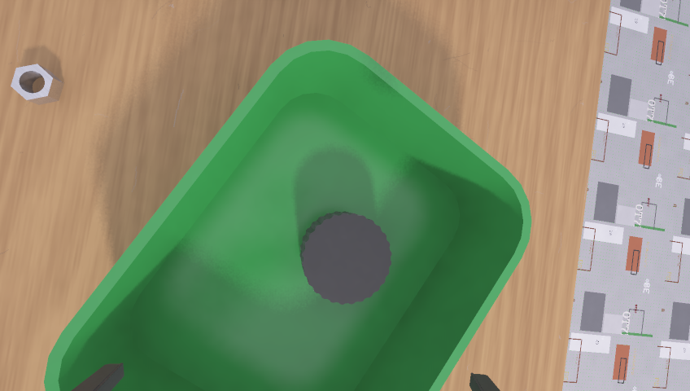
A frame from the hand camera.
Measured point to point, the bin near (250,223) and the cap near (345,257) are three inches apart.
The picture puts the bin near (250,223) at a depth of nine inches.
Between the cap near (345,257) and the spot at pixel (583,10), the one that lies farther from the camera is the spot at pixel (583,10).
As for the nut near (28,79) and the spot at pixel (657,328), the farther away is the spot at pixel (657,328).
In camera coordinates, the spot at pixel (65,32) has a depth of eight inches.
